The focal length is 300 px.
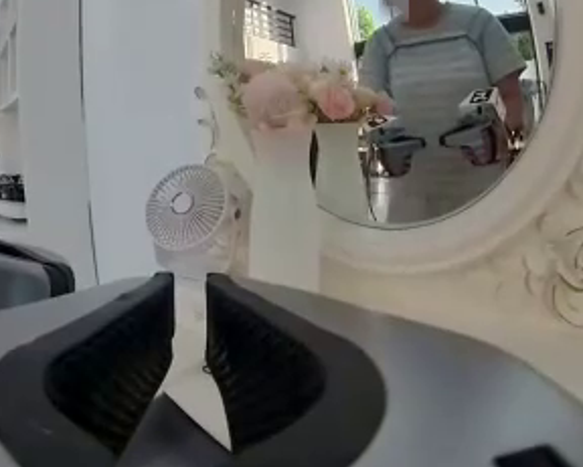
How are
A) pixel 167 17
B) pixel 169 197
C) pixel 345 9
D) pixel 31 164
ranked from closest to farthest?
pixel 345 9 < pixel 169 197 < pixel 167 17 < pixel 31 164

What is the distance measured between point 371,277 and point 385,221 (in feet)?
0.253

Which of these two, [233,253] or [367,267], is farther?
[233,253]

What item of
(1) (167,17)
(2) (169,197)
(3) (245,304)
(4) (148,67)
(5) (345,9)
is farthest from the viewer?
(4) (148,67)

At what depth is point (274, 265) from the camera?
0.391 meters

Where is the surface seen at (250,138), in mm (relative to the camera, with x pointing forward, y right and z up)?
(464, -60, 146)

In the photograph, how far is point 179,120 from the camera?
626mm

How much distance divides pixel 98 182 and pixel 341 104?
0.989 meters

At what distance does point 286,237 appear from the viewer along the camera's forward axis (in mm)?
381

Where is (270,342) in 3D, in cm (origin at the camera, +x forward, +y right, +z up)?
(8.8, -0.5, -3.0)

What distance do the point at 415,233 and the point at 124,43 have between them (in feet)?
2.804

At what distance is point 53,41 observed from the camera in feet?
2.325

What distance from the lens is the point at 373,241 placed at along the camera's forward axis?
1.374 ft

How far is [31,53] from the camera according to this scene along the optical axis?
0.662 m

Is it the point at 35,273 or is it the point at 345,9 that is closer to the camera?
the point at 35,273

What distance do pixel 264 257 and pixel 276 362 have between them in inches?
12.01

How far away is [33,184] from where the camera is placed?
83.0cm

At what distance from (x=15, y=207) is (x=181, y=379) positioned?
1.039m

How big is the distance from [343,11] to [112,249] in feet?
3.427

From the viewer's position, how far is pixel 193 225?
452 mm

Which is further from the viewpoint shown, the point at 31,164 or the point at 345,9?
the point at 31,164

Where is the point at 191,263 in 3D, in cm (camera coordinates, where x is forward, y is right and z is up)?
(51.8, -16.5, -5.7)

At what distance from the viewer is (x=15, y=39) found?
0.659m
